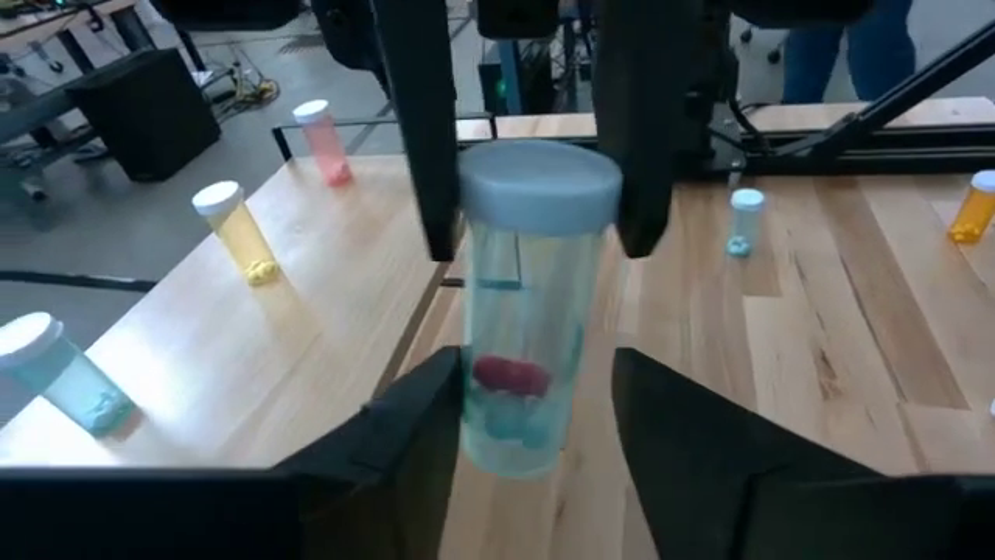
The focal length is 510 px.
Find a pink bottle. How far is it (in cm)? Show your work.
Pixel: (319, 142)
Edges: (308, 101), (336, 185)
Size in pixels = √((336 − 308)² + (185 − 101)²) = 89 px
True size ≈ 6.6 cm
Depth = focal length × true size / size in pixels = 510 × 6.6 / 89 = 37.8 cm
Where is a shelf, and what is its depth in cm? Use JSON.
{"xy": [313, 265], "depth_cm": 33.0}
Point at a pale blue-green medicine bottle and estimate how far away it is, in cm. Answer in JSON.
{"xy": [527, 313], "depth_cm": 9.6}
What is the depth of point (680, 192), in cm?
58.0
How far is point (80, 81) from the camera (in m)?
2.610
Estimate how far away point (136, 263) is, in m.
2.173
